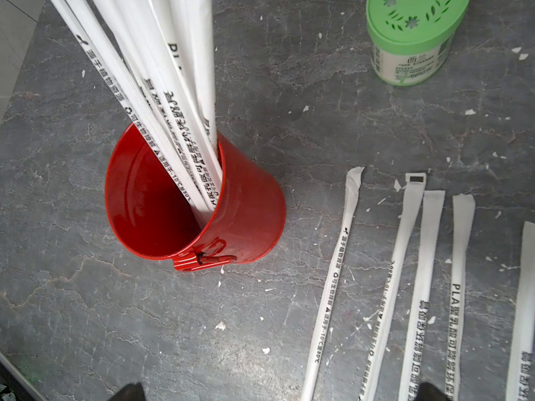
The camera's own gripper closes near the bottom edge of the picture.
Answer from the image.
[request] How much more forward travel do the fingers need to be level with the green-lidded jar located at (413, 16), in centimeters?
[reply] 18.0 cm
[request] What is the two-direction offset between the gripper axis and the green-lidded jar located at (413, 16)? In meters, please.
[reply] 0.090 m right / 0.130 m up
